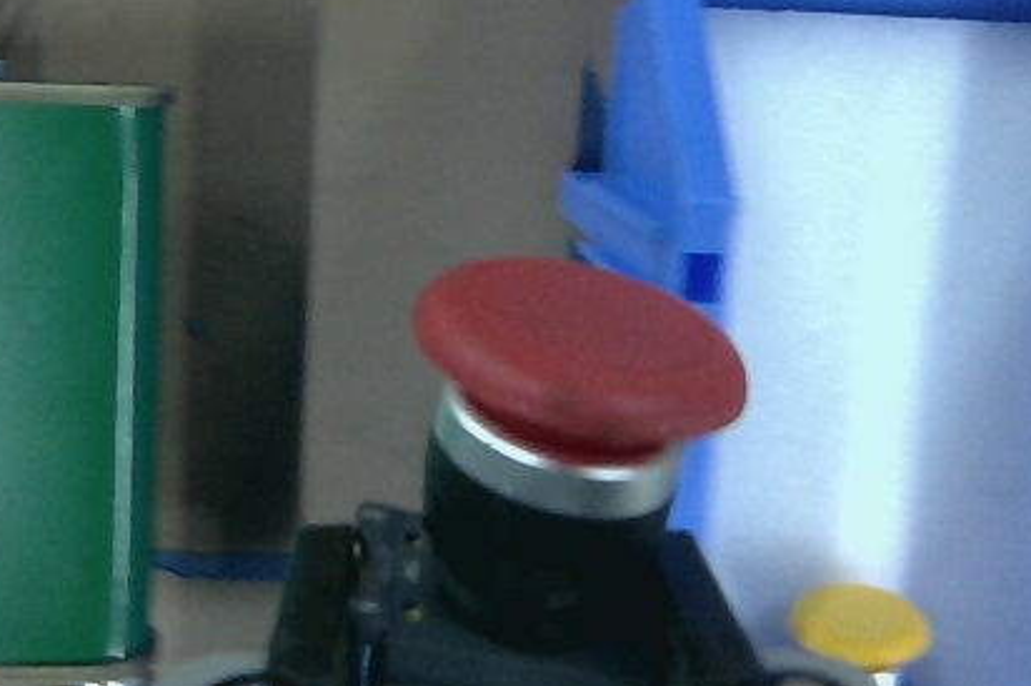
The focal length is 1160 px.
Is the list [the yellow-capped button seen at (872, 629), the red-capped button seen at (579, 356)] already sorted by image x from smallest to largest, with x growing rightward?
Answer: no
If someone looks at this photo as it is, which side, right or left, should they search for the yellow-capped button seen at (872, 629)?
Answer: right
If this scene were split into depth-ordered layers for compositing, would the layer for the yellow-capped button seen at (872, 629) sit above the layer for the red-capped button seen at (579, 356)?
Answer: no
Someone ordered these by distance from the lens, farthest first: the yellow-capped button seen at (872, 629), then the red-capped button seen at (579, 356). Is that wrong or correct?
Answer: correct
